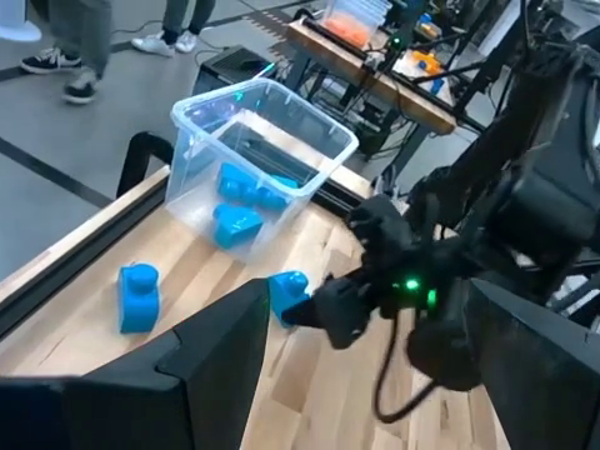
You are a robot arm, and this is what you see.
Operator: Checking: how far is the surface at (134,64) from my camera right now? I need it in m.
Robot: around 2.64 m
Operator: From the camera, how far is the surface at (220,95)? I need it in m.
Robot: around 0.56 m
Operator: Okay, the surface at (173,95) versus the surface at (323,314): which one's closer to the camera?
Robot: the surface at (323,314)
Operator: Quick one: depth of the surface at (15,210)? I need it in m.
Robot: around 1.52 m
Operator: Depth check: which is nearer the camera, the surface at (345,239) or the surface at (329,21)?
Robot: the surface at (345,239)
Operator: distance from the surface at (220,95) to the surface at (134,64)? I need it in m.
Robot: around 2.43 m
